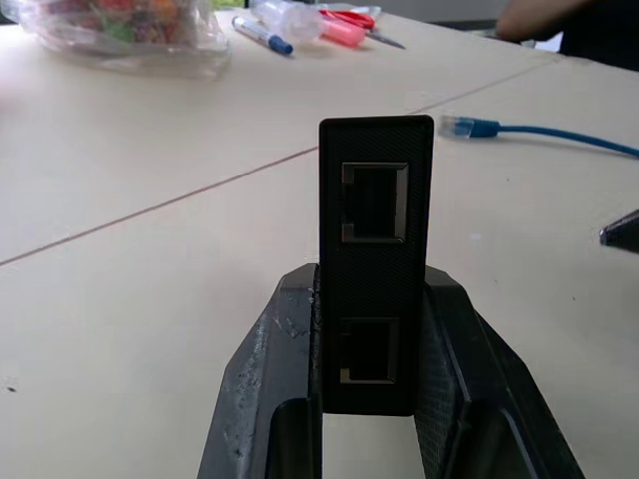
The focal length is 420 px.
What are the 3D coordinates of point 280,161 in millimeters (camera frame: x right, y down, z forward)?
(-25, -50, 265)

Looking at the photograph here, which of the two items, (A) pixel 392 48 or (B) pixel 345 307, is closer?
(B) pixel 345 307

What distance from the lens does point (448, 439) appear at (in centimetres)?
6.2

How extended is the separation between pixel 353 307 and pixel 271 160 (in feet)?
0.657

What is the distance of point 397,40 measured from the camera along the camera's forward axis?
1.948ft

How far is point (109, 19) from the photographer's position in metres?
0.386

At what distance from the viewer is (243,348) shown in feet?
0.223

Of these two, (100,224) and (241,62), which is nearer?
(100,224)

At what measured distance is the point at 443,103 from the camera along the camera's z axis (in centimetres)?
38.1

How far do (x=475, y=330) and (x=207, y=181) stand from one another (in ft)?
0.655

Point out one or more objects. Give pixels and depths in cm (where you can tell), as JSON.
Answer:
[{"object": "box", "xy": [375, 199], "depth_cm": 7.6}, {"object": "blue Ethernet cable", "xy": [530, 131]}]

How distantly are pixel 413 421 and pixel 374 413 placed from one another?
0.015 metres

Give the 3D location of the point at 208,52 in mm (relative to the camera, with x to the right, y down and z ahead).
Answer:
(-118, -199, 438)

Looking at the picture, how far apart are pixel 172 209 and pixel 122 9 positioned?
0.284 meters

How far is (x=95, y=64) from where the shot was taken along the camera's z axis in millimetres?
396

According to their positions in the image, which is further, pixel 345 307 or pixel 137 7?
pixel 137 7

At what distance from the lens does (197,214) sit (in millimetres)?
214

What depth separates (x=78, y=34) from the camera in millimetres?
391
